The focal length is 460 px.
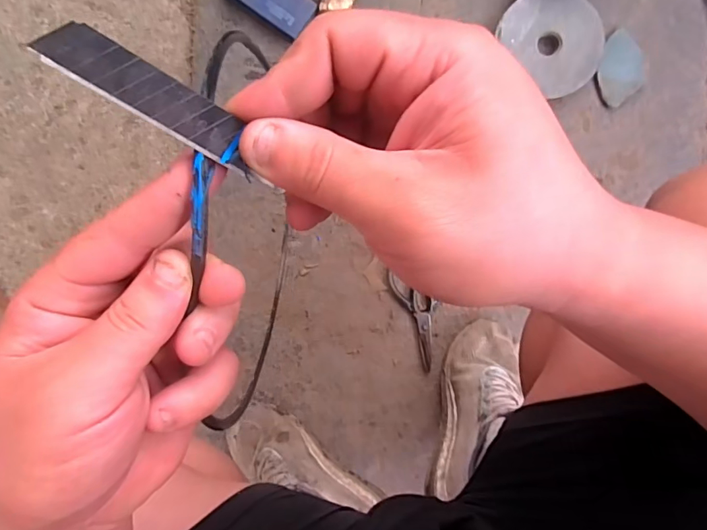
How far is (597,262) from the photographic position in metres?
0.161

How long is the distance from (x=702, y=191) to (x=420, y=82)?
0.248 m

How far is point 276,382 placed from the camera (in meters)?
0.761

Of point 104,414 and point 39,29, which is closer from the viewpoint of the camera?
point 104,414

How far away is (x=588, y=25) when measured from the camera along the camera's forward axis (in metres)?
0.713

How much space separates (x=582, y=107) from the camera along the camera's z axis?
0.753m

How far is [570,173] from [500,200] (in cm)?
3.1

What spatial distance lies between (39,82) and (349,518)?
753mm

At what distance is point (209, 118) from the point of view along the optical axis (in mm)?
156

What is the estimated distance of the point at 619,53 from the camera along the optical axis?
737mm

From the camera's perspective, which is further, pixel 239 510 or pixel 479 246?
pixel 239 510

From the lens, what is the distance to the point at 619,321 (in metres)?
0.176

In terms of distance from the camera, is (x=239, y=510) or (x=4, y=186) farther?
(x=4, y=186)

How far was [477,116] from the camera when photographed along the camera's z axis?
140mm

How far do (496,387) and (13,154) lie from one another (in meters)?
0.826

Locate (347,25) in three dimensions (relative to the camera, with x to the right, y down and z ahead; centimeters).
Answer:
(-0.3, -7.9, 14.5)

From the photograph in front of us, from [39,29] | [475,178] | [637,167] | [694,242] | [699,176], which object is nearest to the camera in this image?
[475,178]

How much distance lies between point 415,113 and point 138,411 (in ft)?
0.474

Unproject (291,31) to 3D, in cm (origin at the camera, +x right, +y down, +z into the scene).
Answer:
(-9.5, -35.2, 65.6)

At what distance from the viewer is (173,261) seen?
6.55 inches

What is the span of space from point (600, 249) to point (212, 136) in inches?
5.39

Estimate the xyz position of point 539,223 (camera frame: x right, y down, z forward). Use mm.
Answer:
(57, -14, 150)

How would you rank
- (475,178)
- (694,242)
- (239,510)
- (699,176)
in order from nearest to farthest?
(475,178)
(694,242)
(699,176)
(239,510)
